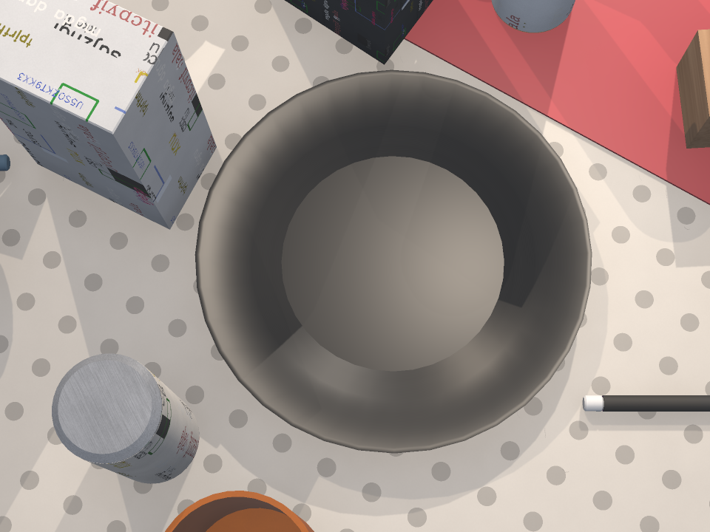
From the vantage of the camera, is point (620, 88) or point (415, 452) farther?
point (620, 88)

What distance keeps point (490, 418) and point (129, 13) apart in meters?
0.296

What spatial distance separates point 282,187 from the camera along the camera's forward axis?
738mm

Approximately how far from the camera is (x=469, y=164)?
29.17 inches

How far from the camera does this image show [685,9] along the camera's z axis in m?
0.770

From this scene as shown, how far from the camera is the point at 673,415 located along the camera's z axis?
708 millimetres

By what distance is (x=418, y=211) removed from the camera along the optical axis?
0.738m

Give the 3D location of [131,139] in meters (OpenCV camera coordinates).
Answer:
(-0.112, -0.063, 0.609)

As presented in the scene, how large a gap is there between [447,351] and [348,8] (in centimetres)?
21.1

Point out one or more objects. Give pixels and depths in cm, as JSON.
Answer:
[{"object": "plate", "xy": [393, 261], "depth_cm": 73.0}, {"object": "box", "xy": [103, 102], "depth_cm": 58.6}]

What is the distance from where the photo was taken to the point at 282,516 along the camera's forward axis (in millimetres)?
694

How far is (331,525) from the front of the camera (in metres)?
0.696

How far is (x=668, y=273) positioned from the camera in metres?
0.729

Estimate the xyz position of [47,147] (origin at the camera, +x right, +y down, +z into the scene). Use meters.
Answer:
(-0.174, -0.067, 0.689)

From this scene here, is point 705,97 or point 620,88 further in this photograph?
point 620,88

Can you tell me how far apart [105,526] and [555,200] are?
32.4cm

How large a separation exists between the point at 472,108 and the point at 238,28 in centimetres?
16.0
